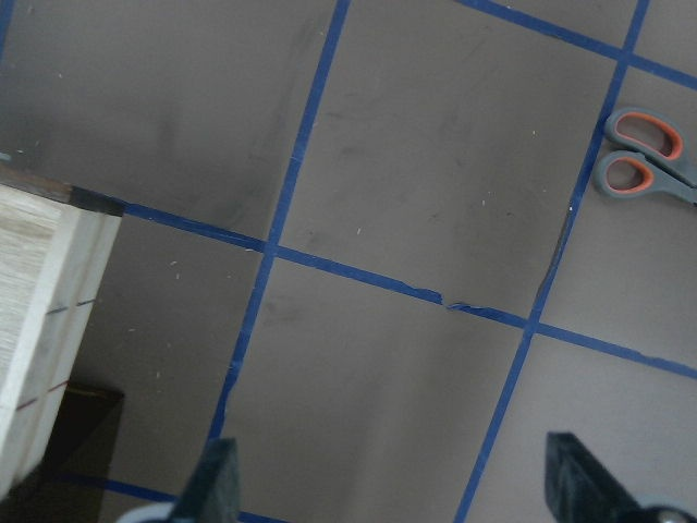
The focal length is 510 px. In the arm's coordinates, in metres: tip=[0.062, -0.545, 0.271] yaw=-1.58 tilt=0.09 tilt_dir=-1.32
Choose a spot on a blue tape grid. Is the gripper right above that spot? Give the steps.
Blue tape grid: at (625, 57)
Spot straight below the gripper: (339, 306)
Offset right in the picture ≈ 0.244 m
Offset up in the picture ≈ 0.203 m
Picture right, in the arm's axes = (cos(yaw), sin(yaw)) = (cos(-1.58), sin(-1.58)) = (-0.009, -1.000)
Picture up, in the arm's axes = (-sin(yaw), cos(yaw)) = (1.000, -0.009)
Move = offset right × picture right + offset up × picture up = 0.244 × (-0.009, -1.000) + 0.203 × (1.000, -0.009) = (0.201, -0.246) m
New position = tip + move = (0.062, -0.545) + (0.201, -0.246) = (0.263, -0.791) m
Length of the move = √(0.201² + (-0.246)²) = 0.318 m
Lined up (within 0.02 m)? 0.318 ≥ 0.02, so no
